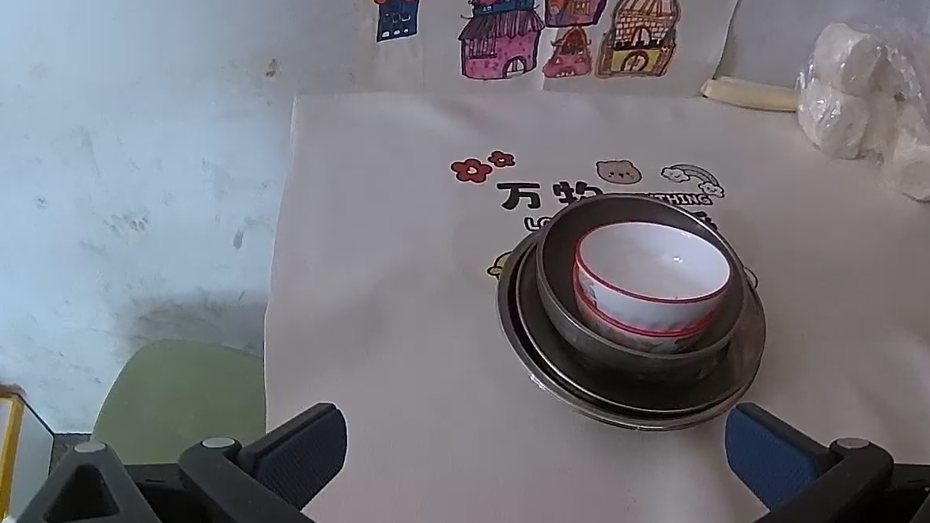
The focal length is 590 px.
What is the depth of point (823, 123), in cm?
56.6
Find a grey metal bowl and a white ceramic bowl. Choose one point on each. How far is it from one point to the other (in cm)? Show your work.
Grey metal bowl: pixel (553, 255), depth ≈ 33.5 cm
White ceramic bowl: pixel (649, 276), depth ≈ 33.3 cm
Offset across the image ≈ 5.6 cm
Depth offset = 33.5 − 33.3 = 0.2 cm
Total distance = √(offset across the image² + depth offset²) = √(5.6² + 0.2²) = 5.6 cm
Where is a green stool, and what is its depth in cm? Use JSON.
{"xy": [179, 394], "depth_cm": 56.1}
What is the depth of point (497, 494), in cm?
29.2
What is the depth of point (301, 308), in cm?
34.8
